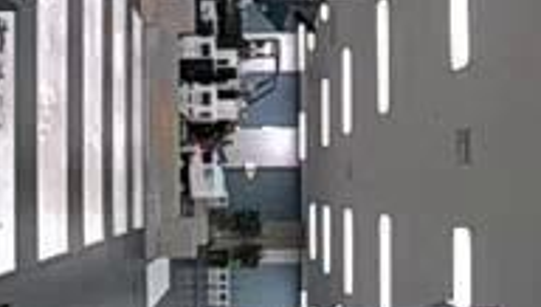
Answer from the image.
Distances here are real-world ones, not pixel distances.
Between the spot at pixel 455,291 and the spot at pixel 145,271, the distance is 3.4 m.
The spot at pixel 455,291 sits 4.6 m from the camera.
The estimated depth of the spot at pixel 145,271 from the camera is 6.5 m.
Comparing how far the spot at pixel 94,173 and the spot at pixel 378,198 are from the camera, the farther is the spot at pixel 378,198.
